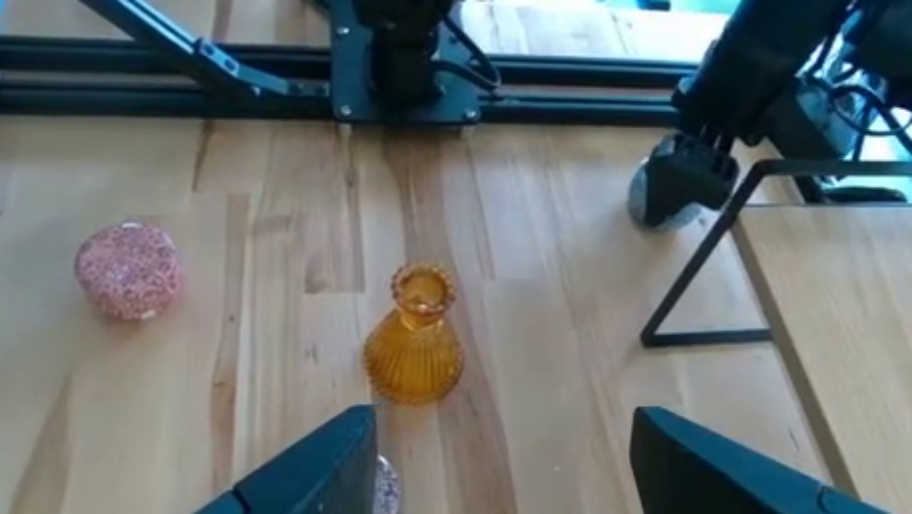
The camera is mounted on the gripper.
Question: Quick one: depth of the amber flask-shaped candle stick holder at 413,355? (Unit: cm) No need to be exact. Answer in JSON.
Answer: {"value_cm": 42}

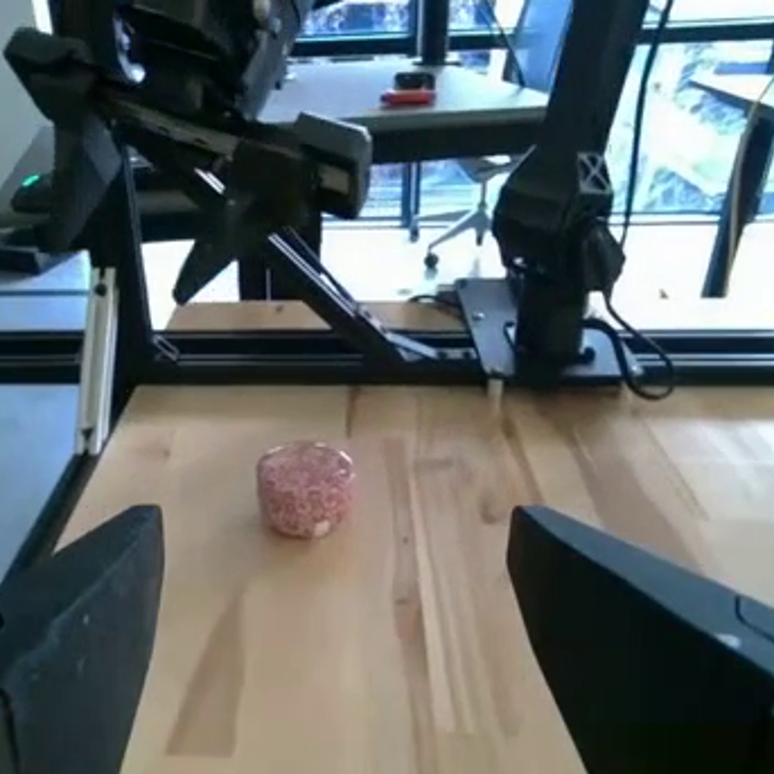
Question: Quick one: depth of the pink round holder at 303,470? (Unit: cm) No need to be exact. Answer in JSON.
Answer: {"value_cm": 46}

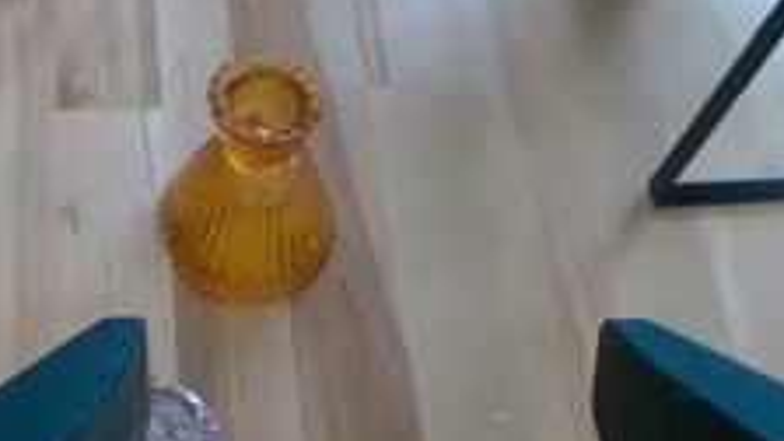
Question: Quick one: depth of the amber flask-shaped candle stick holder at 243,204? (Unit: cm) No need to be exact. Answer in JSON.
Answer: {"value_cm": 42}

